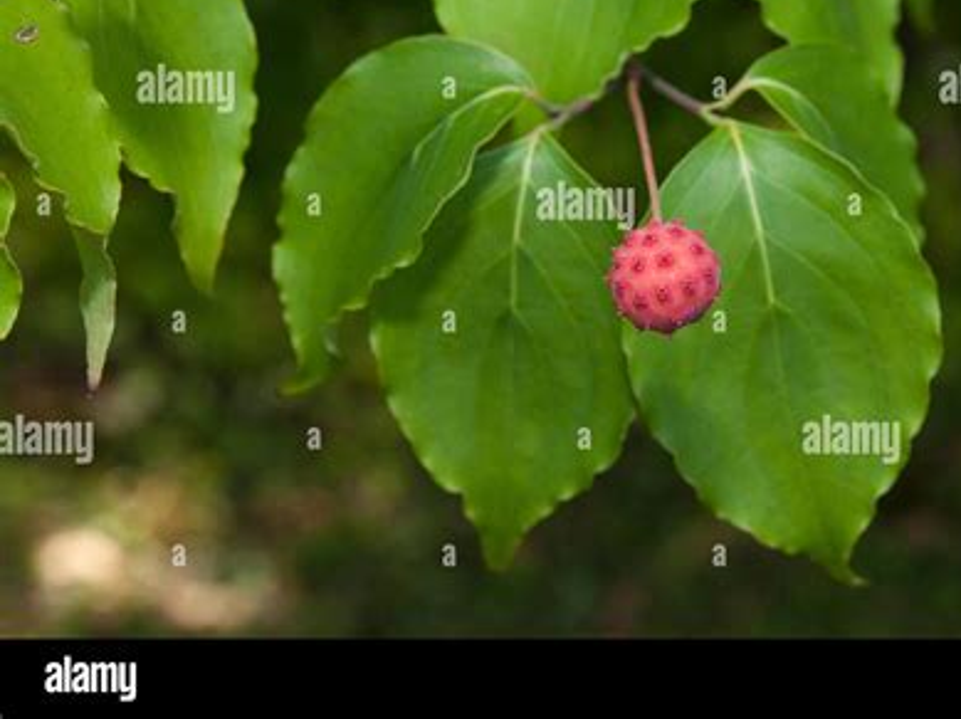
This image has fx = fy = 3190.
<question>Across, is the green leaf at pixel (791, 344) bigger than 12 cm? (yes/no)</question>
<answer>No.</answer>
